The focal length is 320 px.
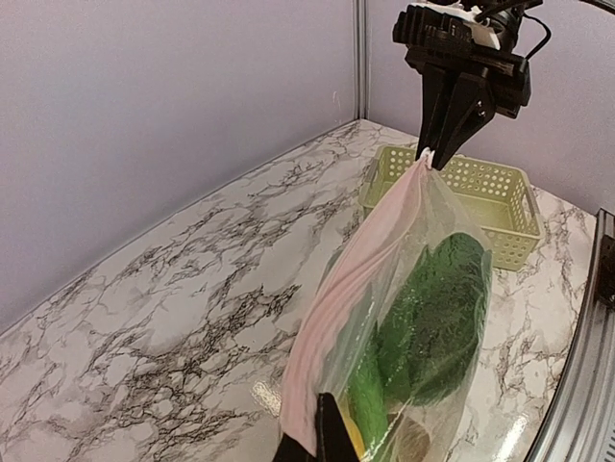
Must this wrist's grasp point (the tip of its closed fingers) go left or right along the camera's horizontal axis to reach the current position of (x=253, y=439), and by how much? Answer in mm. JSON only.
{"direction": "left", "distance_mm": 68}

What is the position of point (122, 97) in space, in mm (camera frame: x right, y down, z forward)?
(-333, -243, 463)

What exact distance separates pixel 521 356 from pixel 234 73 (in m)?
0.709

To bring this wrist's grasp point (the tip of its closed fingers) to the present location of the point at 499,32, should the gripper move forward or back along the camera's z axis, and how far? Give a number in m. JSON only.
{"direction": "forward", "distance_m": 0.095}

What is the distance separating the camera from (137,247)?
21.87 inches

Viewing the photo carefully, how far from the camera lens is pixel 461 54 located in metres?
0.166

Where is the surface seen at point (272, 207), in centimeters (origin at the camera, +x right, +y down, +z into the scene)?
(-7.9, -5.8, 61.9)

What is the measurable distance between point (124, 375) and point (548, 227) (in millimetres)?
770

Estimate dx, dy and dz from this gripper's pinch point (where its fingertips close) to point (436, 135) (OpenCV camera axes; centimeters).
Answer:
(9.6, -13.4, 14.3)

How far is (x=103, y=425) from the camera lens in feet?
1.016

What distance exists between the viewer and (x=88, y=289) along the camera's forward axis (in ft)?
1.590

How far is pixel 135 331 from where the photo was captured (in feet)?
1.380

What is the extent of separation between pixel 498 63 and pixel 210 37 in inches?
21.29

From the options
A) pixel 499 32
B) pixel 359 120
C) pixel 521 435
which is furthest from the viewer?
pixel 359 120

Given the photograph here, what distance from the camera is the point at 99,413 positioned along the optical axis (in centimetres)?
32.2

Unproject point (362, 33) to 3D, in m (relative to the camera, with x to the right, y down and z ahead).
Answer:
(0.136, -0.567, 0.774)

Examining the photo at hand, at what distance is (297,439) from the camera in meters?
0.067

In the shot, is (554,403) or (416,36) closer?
(416,36)

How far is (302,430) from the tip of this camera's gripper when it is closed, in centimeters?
2.5

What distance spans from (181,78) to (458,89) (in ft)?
1.684

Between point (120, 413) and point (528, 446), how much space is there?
0.501m

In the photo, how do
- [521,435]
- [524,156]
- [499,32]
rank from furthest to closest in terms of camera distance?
[524,156], [521,435], [499,32]

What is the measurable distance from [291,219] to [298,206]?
4.1 cm

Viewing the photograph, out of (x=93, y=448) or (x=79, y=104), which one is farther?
(x=79, y=104)

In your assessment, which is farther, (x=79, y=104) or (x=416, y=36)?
(x=79, y=104)

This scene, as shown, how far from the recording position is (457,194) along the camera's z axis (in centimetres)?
61.0

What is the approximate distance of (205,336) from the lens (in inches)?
16.31
